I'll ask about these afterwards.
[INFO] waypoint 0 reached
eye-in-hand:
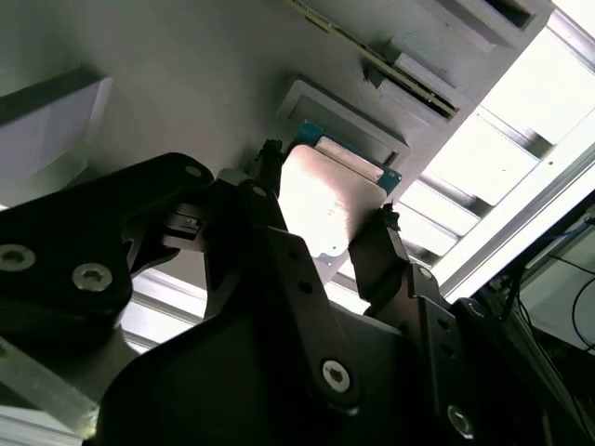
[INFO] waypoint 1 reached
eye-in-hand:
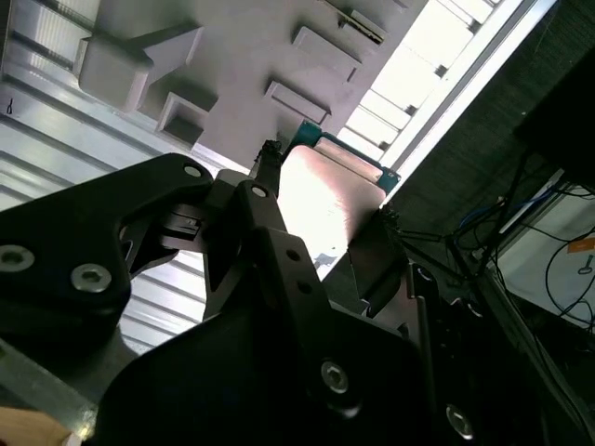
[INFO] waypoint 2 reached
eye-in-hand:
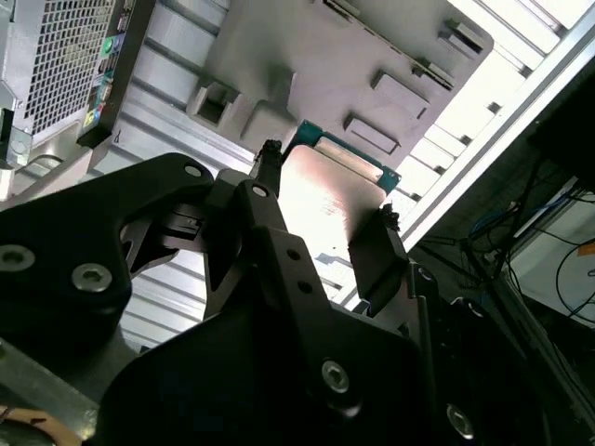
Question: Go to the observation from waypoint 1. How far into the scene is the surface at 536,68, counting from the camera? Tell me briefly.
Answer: Roughly 108.6 cm.

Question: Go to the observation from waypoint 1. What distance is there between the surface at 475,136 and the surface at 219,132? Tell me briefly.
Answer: 111.1 cm

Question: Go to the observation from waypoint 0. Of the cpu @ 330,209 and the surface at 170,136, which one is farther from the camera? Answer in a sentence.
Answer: My answer is the surface at 170,136.

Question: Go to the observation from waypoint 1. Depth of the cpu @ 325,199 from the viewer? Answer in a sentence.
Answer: It's 14.3 cm away.

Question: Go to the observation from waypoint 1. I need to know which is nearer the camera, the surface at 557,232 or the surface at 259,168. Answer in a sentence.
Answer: The surface at 259,168 is closer.

